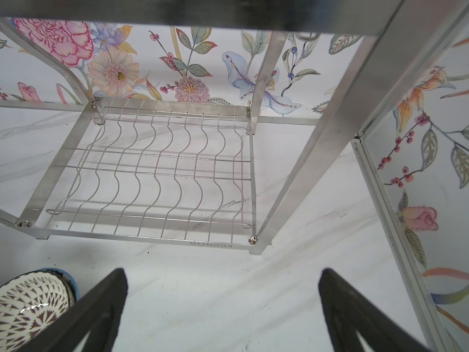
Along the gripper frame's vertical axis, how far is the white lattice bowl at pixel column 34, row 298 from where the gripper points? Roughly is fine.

down: 19cm

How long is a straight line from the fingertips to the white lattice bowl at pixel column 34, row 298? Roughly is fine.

34cm

